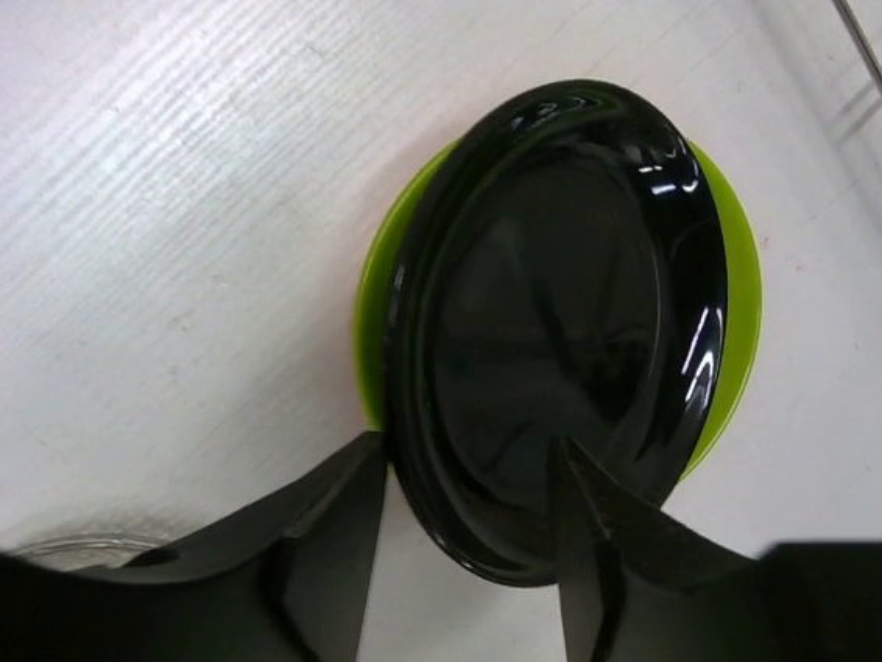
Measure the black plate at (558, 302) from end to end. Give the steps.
Actual size ≈ 15.4 cm
Edge pixels: (527, 584), (580, 81)
Apparent size = √((580 - 527)² + (584 - 81)²) = 506 px
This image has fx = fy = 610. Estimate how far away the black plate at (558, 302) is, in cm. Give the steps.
Depth = focal length · actual size / apparent size = 610 · 15.4 / 506 = 18.6 cm
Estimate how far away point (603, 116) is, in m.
0.182
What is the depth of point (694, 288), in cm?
21.3
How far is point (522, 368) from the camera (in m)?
0.198
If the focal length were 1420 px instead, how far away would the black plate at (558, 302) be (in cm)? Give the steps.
Depth = focal length · actual size / apparent size = 1420 · 15.4 / 506 = 43.2 cm
